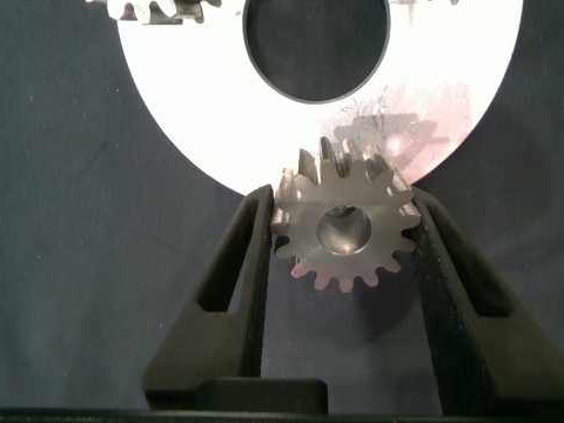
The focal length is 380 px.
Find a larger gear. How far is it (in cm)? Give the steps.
Location: (355, 240)
Edge pixels: (276, 206), (416, 225)
Size in the image = √((416 - 276)² + (225 - 206)²) = 141 px
Real size ≈ 3.9 cm
Distance = focal length · real size / size in the image = 380 · 3.9 / 141 = 10.5 cm
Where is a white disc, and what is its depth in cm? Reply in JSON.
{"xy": [237, 127], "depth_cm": 15.3}
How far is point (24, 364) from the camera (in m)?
0.220
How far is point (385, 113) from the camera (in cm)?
15.2
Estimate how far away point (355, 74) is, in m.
0.150
